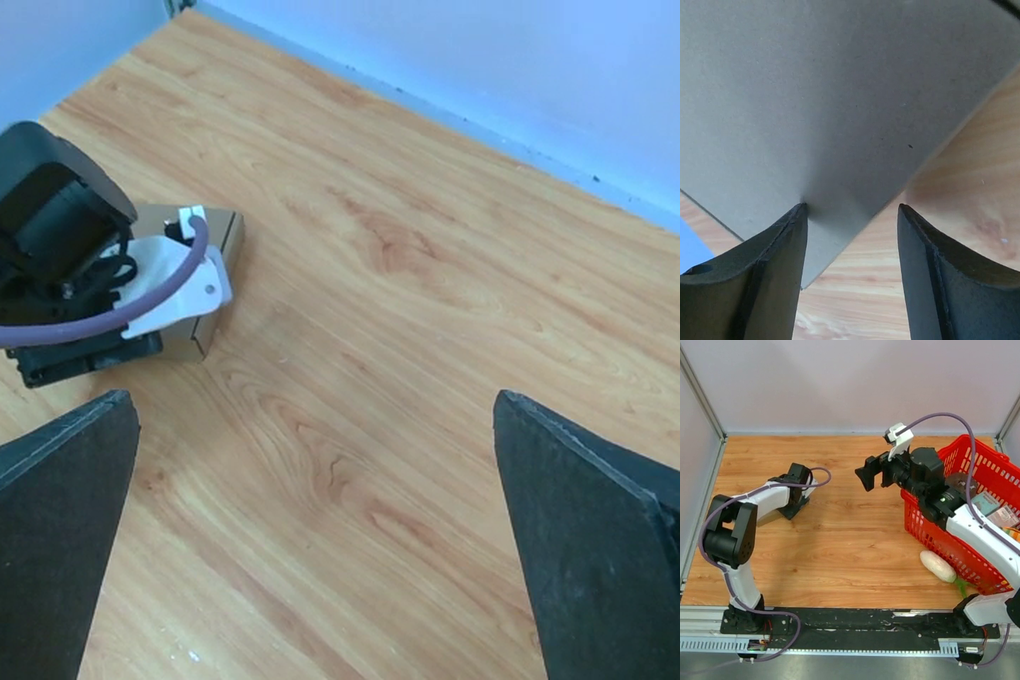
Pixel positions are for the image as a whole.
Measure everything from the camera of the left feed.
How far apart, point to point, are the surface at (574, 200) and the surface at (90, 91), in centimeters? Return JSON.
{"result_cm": 53.3}
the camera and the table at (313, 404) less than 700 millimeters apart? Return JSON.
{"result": true}
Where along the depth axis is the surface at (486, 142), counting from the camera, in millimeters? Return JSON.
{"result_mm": 595}
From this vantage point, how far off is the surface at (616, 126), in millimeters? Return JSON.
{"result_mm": 524}
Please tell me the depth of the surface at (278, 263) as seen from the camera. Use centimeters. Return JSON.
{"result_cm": 53.6}
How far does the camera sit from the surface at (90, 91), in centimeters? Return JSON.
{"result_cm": 67.4}
